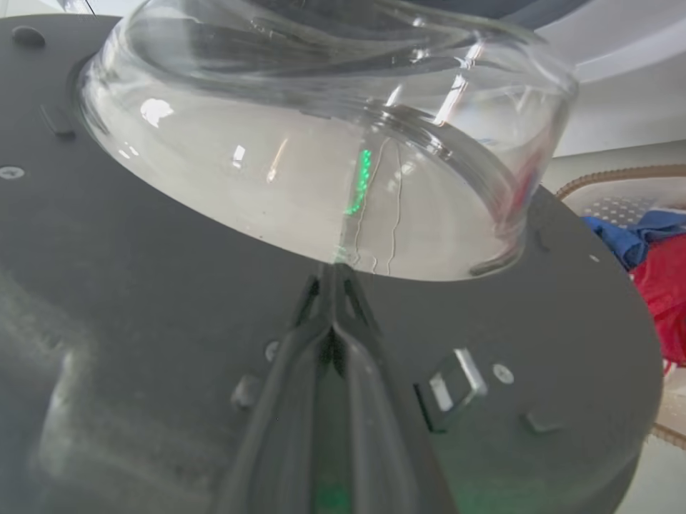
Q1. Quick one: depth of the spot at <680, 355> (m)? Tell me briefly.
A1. Approximately 0.389 m.

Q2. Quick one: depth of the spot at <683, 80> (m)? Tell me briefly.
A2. Approximately 0.298 m.

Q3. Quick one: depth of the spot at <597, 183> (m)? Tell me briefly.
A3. Approximately 0.407 m.

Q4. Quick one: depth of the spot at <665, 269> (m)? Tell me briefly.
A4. Approximately 0.377 m.

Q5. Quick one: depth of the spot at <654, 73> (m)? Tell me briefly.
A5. Approximately 0.297 m.

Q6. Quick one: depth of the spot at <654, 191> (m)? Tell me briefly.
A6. Approximately 0.378 m.

